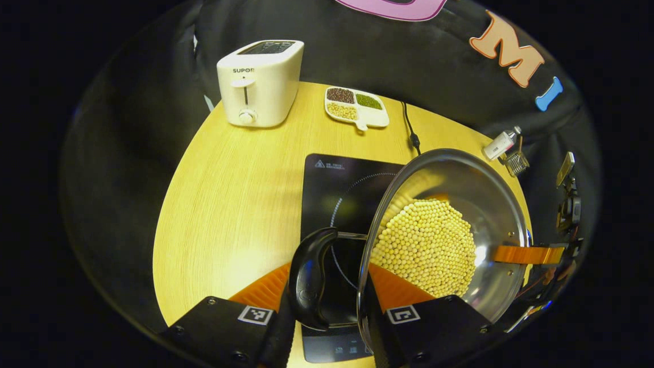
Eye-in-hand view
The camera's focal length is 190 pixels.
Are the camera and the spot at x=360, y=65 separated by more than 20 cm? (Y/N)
Y
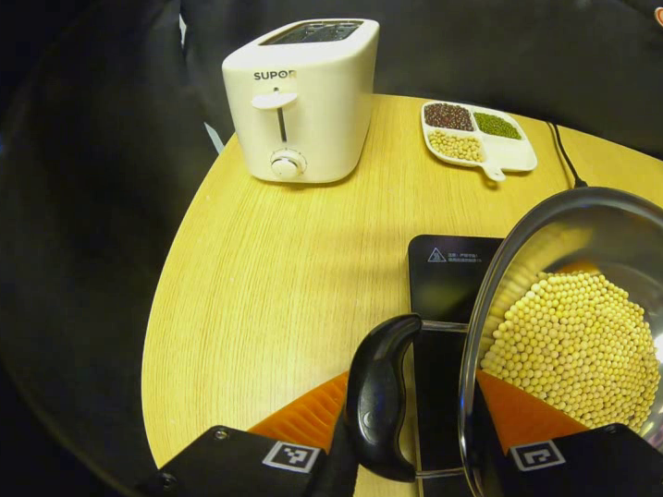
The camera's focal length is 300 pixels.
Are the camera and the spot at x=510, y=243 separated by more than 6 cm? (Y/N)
Y
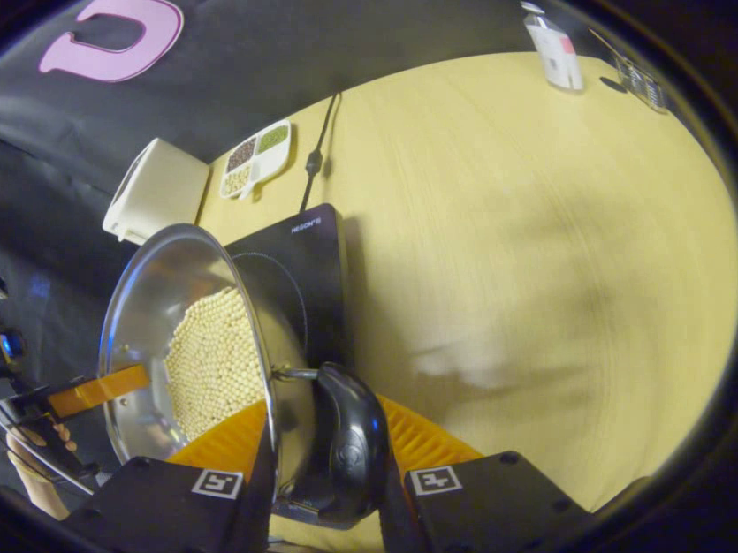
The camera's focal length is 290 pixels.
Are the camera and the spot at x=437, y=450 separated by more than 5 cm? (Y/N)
Y
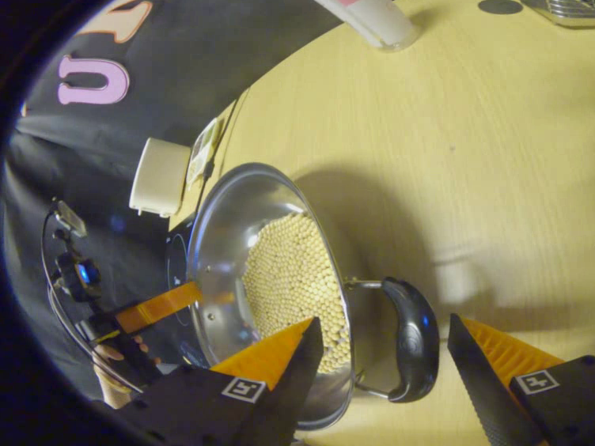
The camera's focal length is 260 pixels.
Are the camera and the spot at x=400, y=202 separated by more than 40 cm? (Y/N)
N
